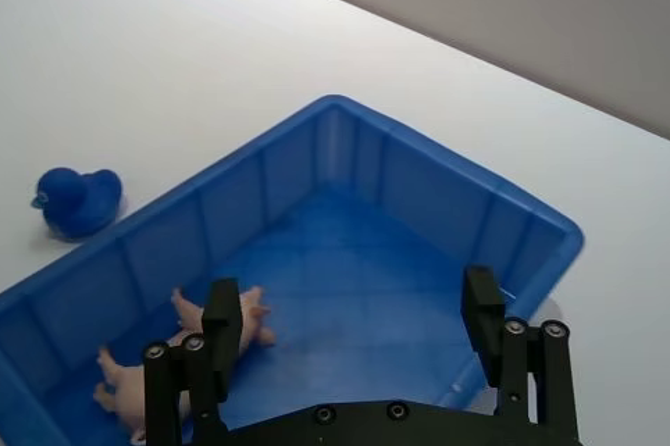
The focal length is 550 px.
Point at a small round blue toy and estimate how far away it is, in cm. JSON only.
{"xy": [77, 203], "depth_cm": 34.0}
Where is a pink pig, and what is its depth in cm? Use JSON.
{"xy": [125, 402], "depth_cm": 24.0}
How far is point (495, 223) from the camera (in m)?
0.31
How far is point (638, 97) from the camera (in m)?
0.46
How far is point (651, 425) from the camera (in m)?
0.27
